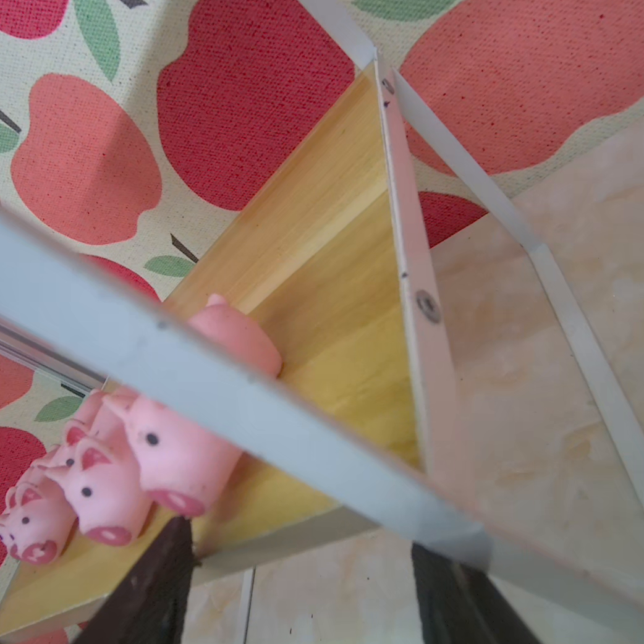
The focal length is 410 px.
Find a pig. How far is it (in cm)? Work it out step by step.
Location: (96, 478)
Opposite edges: (77, 438), (138, 537)
Size in pixels = √((138 − 77)² + (537 − 438)²) = 116 px
Actual size ≈ 3.3 cm
Depth = focal length × actual size / size in pixels = 410 × 3.3 / 116 = 11.7 cm
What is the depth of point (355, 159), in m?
0.148
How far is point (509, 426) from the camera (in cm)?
22.8
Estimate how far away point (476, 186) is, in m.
0.247
